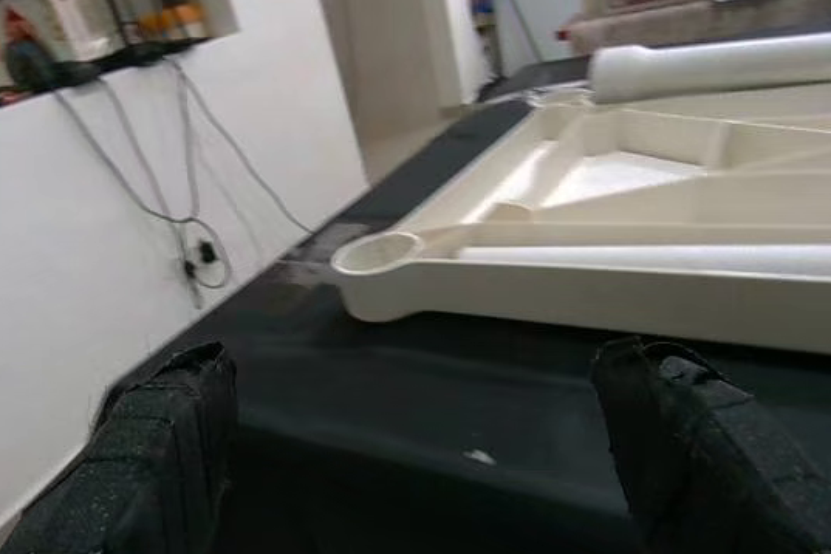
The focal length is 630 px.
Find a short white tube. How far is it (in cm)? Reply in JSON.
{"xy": [627, 73], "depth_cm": 50.1}
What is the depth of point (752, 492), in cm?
6.5
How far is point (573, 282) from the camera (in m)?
0.27
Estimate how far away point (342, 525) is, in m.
0.26
